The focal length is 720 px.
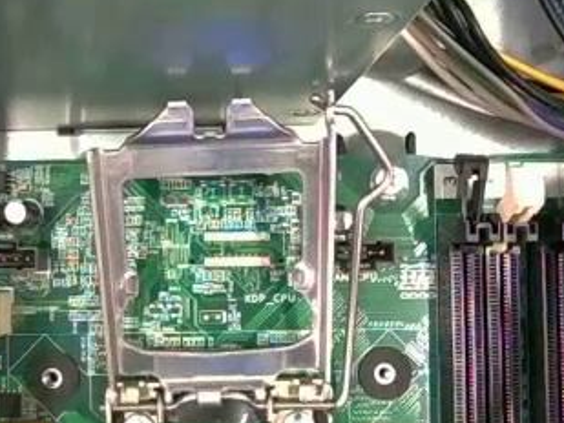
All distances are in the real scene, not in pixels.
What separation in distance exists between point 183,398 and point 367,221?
0.192 feet

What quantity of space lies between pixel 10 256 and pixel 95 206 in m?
0.031

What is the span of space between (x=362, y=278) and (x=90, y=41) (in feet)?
0.293

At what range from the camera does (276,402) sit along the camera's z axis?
0.162 meters

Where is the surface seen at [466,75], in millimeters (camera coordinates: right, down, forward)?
(40, -30, 168)

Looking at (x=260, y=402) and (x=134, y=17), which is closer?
(x=134, y=17)

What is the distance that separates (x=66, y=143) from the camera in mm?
170

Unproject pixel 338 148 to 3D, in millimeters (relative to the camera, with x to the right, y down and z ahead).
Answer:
(13, -15, 174)

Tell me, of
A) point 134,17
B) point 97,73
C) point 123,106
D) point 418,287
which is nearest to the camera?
point 134,17

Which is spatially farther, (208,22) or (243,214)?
(243,214)

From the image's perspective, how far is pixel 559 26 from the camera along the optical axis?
165mm

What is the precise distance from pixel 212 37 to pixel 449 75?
8.1 cm

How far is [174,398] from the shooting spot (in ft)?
0.517

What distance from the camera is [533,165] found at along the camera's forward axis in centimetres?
17.8

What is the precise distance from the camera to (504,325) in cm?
17.0

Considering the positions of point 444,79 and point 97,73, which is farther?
point 444,79

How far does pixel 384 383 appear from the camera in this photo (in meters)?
0.169

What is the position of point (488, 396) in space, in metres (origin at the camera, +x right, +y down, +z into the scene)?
(0.046, 0.042, 0.169)

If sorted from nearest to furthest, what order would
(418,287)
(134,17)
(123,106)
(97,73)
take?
(134,17) → (97,73) → (123,106) → (418,287)

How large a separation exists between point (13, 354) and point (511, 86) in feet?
0.414

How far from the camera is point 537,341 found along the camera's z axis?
0.169m

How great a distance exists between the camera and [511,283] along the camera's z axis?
170 millimetres

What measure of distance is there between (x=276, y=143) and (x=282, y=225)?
3.1 centimetres
